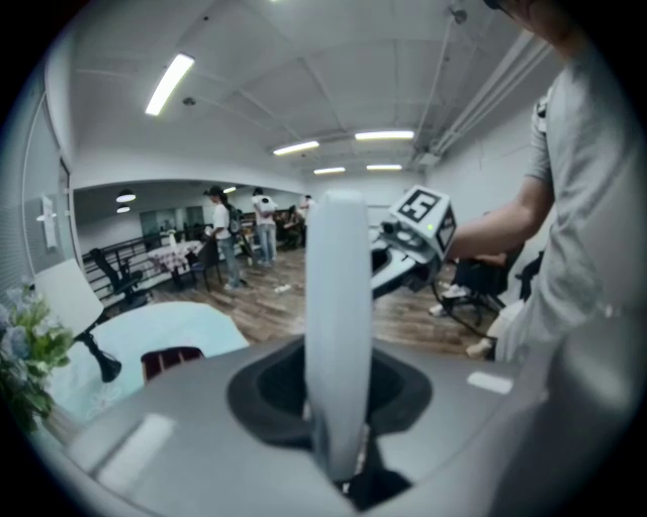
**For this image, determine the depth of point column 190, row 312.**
Around 52.3 centimetres

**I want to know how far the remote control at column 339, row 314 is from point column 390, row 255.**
Around 16.8 centimetres

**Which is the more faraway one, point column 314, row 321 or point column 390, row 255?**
Point column 390, row 255

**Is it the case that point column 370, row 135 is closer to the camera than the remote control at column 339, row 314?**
No

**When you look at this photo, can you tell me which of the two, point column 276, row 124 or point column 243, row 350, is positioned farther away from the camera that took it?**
Point column 276, row 124

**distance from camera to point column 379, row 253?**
Around 22.6 centimetres

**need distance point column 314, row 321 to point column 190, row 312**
Around 77.1 centimetres

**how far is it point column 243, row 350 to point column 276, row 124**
Around 480.3 centimetres

